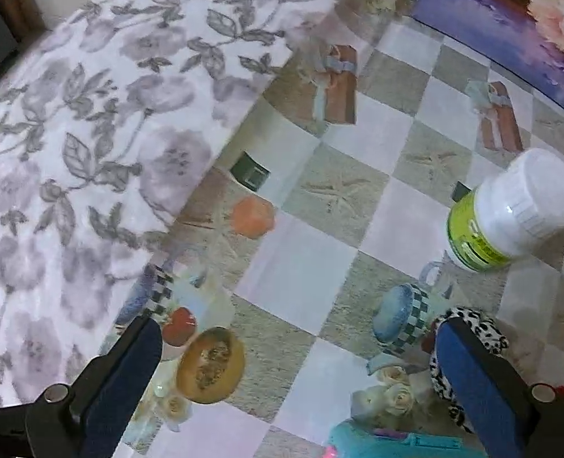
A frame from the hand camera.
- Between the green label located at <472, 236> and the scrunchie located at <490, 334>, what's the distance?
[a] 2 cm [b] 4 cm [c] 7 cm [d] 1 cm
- c
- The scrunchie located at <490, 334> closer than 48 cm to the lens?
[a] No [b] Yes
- b
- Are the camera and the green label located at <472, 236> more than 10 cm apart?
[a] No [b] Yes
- b
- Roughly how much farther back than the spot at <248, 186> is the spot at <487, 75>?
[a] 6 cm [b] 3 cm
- a
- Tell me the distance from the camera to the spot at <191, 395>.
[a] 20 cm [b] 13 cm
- a
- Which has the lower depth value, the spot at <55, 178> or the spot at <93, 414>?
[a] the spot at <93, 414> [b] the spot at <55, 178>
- a
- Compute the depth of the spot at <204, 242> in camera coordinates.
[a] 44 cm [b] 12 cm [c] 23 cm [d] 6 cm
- c
